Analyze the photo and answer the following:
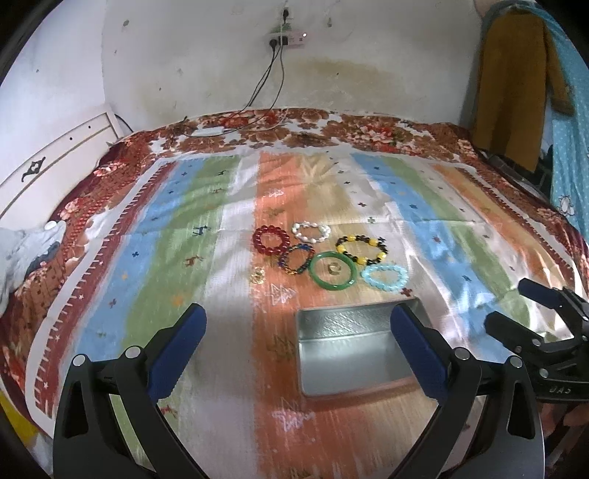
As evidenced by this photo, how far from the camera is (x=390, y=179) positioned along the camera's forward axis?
61.1cm

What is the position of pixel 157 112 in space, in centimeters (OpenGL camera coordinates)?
(-72.5, 67.6, -85.5)

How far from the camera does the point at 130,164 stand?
2.185 feet

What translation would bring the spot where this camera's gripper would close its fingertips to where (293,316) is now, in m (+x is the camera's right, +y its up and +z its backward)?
(-0.007, -0.061, -0.156)

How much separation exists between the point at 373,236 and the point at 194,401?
0.387 meters

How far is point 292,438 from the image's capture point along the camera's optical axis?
163mm

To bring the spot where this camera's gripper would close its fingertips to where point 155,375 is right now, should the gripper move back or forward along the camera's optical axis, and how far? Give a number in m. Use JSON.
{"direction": "back", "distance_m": 0.073}

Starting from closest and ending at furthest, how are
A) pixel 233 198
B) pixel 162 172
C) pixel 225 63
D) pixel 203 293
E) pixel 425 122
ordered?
pixel 203 293 → pixel 233 198 → pixel 162 172 → pixel 225 63 → pixel 425 122

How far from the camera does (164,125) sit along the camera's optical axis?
89.8 cm

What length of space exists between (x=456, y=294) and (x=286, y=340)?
0.285m

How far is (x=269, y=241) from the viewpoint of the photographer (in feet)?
1.301

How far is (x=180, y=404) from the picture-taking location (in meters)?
0.176

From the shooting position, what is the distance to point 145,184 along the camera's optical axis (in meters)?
0.564

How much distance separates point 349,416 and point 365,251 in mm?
271

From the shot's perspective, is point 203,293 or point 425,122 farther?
point 425,122

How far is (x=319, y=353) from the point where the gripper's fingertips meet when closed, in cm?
15.2

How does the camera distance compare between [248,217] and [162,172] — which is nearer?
[248,217]

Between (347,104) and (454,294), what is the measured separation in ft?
3.391

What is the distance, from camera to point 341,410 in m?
0.188

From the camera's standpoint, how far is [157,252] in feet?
1.171

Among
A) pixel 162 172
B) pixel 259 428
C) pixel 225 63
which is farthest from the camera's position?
pixel 225 63

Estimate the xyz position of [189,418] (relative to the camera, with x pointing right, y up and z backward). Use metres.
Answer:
(-0.115, -0.186, -0.165)

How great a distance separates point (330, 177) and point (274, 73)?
690mm

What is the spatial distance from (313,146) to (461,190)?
0.558 metres

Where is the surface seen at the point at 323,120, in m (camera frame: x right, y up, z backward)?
(0.111, 0.556, -0.916)

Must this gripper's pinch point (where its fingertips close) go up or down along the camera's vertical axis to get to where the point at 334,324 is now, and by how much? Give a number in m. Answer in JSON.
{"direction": "down", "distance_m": 0.055}

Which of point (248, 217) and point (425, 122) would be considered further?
point (425, 122)
